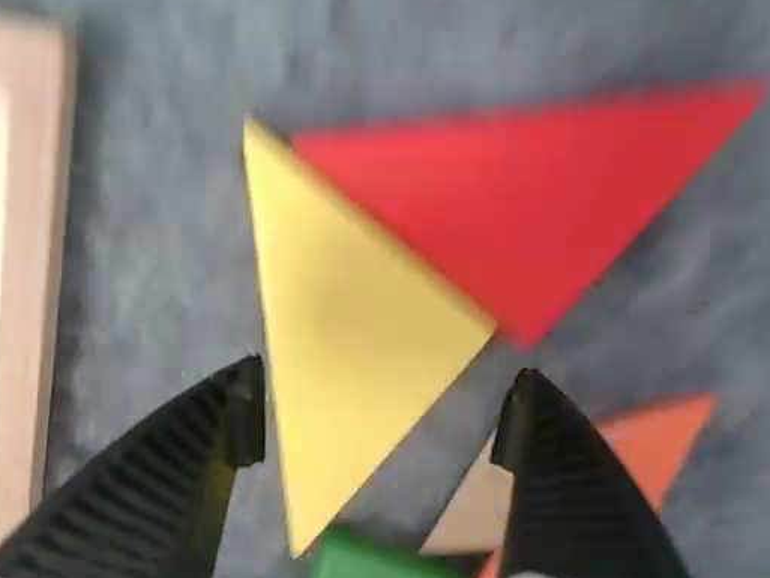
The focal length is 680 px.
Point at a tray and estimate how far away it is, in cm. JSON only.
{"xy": [30, 289], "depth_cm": 14.6}
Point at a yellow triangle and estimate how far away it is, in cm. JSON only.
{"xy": [348, 316], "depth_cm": 14.6}
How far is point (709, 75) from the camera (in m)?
0.145
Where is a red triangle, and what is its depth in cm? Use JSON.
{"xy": [527, 204], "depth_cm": 14.3}
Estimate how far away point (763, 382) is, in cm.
15.8
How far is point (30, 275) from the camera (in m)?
0.146
